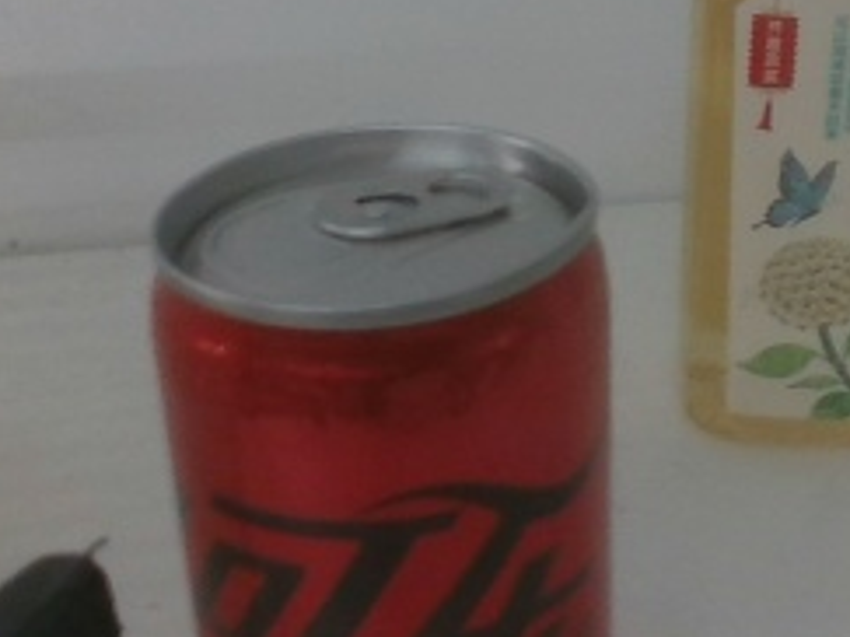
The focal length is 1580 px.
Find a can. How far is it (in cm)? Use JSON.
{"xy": [390, 495], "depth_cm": 17.4}
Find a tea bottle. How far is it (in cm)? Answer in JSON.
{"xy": [827, 64], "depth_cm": 34.8}
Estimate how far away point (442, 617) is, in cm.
18.3
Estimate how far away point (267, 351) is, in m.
0.17
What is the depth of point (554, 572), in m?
0.19
